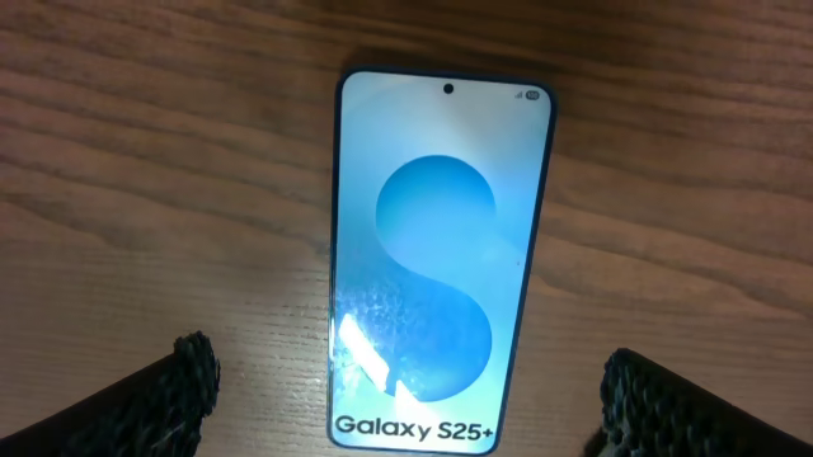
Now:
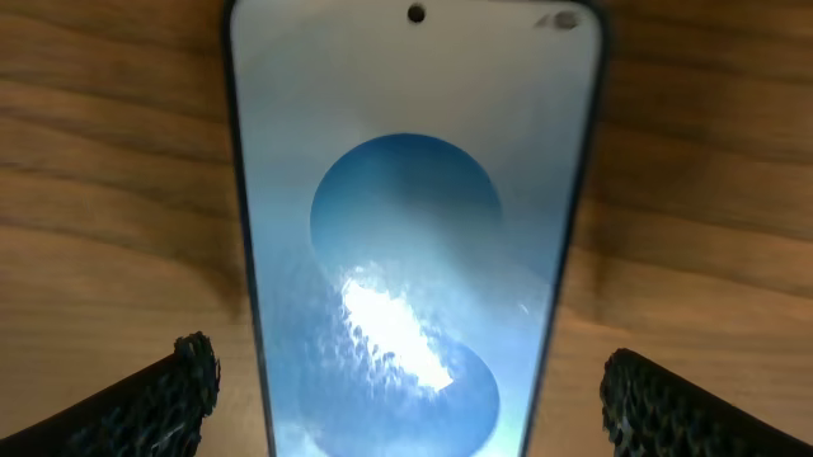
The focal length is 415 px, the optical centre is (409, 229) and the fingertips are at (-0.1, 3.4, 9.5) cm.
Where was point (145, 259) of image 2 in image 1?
[260, 232]
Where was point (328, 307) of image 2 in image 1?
[381, 268]
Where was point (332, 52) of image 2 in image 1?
[399, 107]
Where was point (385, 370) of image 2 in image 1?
[416, 315]
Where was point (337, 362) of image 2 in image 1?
[383, 306]
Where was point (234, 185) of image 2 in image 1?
[331, 186]
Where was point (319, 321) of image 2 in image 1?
[374, 277]
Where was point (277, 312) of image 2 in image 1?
[348, 269]
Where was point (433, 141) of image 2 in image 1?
[455, 160]
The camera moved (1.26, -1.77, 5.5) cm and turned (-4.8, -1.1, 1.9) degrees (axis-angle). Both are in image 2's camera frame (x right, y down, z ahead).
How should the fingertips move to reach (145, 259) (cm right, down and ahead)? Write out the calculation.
Match in image 1: (260, 232)
Lens distortion: small
Without the rotation = (260, 232) rotated by (4.8, 1.1, -1.9) degrees = (268, 202)
Parallax in x = 268 - 145 = 123 px
Pixels from centre = 268 - 409 = -141 px
Depth = (focal length · move right - pixels from centre · move ahead) / parallax = (415 · 1.26 - (-141) · 5.5) / 123 = (522.9 - (-775.5)) / 123 = 1298.4 / 123 = 10.6 cm
Right of the camera = (x - centre x) · depth / focal length = (145 - 409) · 10.6 / 415 = -6.7 cm
Down from the camera = (y - centre y) · depth / focal length = (259 - 229) · 10.6 / 415 = 0.8 cm
From the fingertips = (right, down, depth) - fingertips = (-6.7, 0.8, 10.6) - (-0.1, 3.4, 9.5) = (-6.6, -2.6, 1.1) cm
Between the fingers? no
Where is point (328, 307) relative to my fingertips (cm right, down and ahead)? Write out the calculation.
Match in image 1: (381, 268)
Lens distortion: small
Without the rotation = (381, 268) rotated by (4.8, 1.1, -1.9) degrees = (390, 234)
Parallax in y = 234 - 307 = -73 px
Pixels from centre = 234 - 229 = 5 px
Depth = (focal length · move down - pixels from centre · move ahead) / parallax = (415 · (-1.77) - 5 · 5.5) / (-73) = (-734.55 - 27.5) / (-73) = -762.05 / (-73) = 10.4 cm
Right of the camera = (x - centre x) · depth / focal length = (328 - 409) · 10.4 / 415 = -2.0 cm
Down from the camera = (y - centre y) · depth / focal length = (307 - 229) · 10.4 / 415 = 2.0 cm
From the fingertips = (right, down, depth) - fingertips = (-2.0, 2.0, 10.4) - (-0.1, 3.4, 9.5) = (-1.9, -1.4, 0.9) cm
Between the fingers? maybe
